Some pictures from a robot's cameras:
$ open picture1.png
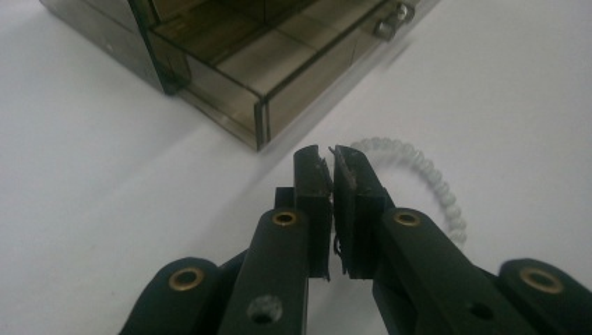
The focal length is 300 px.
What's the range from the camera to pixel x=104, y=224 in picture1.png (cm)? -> 12.0
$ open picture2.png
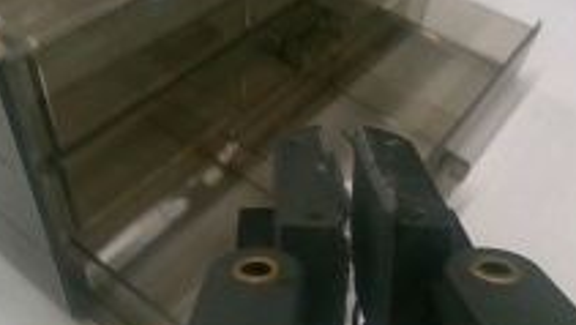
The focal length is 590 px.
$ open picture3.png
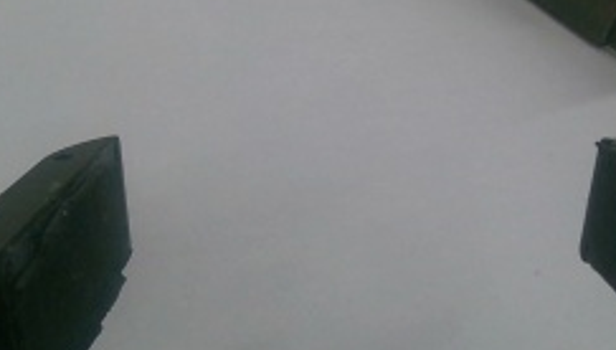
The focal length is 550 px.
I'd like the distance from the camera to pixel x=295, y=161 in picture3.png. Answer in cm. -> 17.6
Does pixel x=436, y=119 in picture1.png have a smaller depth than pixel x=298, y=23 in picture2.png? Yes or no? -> Yes
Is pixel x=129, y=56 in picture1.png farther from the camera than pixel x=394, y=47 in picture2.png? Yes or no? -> No
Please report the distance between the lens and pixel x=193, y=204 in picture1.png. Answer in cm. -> 12.6
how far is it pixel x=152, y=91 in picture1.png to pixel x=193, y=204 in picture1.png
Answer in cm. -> 7.6
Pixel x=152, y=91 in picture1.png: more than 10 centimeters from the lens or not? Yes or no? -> Yes
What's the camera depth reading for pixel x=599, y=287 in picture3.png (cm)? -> 15.4
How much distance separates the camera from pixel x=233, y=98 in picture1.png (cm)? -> 13.0
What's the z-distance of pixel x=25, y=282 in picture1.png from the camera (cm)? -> 10.7
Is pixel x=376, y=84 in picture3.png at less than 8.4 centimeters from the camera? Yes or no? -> No
